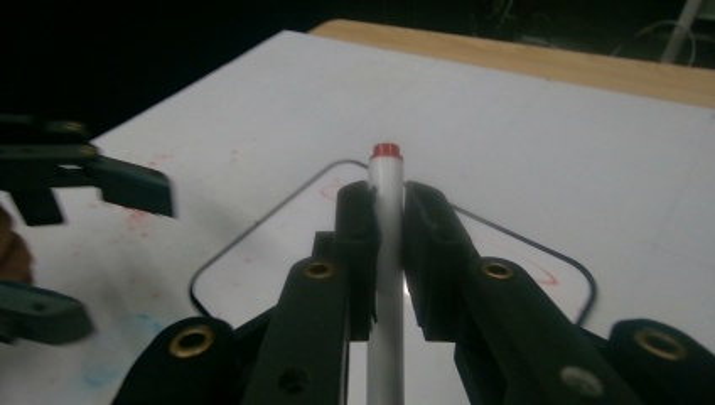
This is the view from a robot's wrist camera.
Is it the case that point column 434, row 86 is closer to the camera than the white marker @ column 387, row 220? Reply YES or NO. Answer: NO
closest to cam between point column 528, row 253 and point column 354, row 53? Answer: Point column 528, row 253
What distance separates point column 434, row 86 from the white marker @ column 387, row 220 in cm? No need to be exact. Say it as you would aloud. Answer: Thirty-one centimetres
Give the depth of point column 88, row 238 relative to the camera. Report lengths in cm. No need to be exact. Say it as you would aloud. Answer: Thirty-one centimetres
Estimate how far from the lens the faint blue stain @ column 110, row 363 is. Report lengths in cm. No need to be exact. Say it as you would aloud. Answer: Twenty-two centimetres
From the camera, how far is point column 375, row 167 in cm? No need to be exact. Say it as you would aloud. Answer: Ten centimetres
